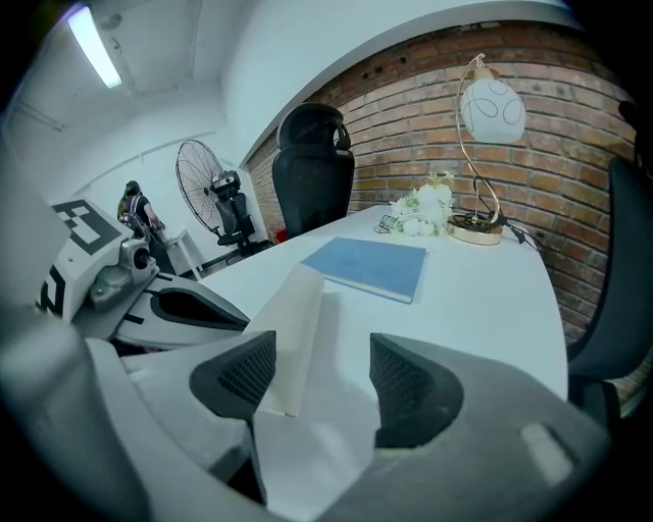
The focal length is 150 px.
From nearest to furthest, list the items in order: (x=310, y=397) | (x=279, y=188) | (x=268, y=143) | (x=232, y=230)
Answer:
(x=310, y=397)
(x=279, y=188)
(x=268, y=143)
(x=232, y=230)

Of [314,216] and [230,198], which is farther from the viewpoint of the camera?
[230,198]

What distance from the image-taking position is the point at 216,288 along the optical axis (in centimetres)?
30.6

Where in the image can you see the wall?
(408, 113)

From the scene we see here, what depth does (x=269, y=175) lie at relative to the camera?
1618 millimetres

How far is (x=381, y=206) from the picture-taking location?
0.68 meters

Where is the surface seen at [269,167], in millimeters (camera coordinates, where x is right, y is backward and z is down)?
(-598, -1528, -1018)

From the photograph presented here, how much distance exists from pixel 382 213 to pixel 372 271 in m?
0.41

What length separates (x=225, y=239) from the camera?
209.1 cm

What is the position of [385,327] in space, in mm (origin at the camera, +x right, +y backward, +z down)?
(69, -162, 77)

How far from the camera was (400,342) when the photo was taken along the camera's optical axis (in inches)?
2.80

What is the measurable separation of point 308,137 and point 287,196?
25.0 cm

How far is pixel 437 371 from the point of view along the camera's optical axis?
4.3 cm

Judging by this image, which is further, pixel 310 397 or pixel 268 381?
pixel 310 397

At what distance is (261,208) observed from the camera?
236.6 centimetres

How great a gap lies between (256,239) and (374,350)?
2898 millimetres

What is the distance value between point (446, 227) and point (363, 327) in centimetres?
34.1

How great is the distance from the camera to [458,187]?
0.43m
